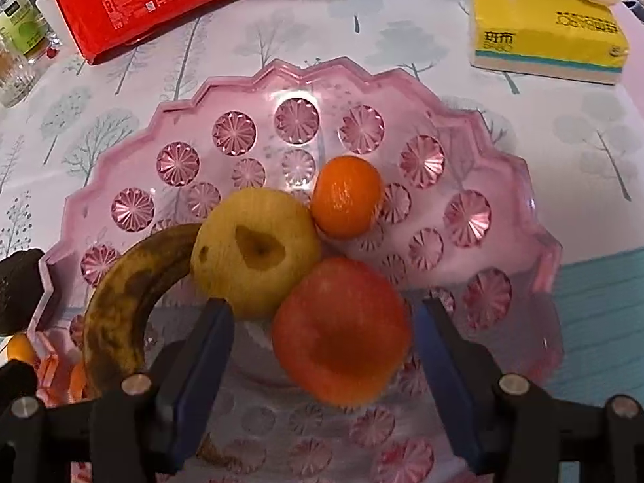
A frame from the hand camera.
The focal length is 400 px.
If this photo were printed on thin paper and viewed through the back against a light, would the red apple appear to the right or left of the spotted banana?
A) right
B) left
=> B
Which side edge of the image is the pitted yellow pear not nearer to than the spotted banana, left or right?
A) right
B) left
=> B
